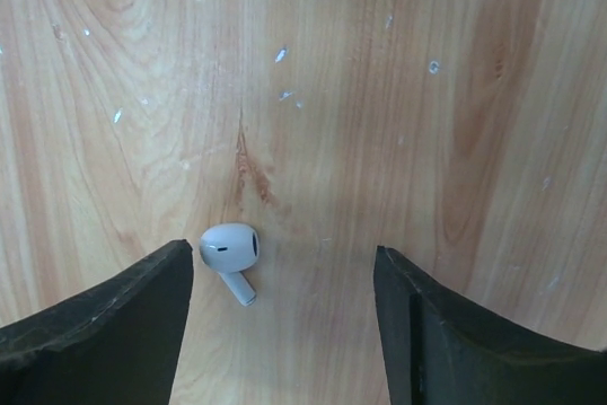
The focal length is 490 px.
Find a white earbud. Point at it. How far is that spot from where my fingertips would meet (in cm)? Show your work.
Where the fingertips would meet: pixel (280, 256), depth ≈ 14.9 cm
White earbud: pixel (229, 240), depth ≈ 14.8 cm
Ahead = object depth − fingertip depth = 14.8 − 14.9 = -0.1 cm
Right of the fingertips ≈ -1.5 cm
Down from the fingertips ≈ -0.5 cm
Total distance = √(ahead² + right² + down²) = √((-0.1)² + (-1.5)² + (-0.5)²) = 1.6 cm
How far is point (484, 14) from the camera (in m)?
0.117
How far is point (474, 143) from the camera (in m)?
0.131
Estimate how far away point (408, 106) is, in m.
0.130
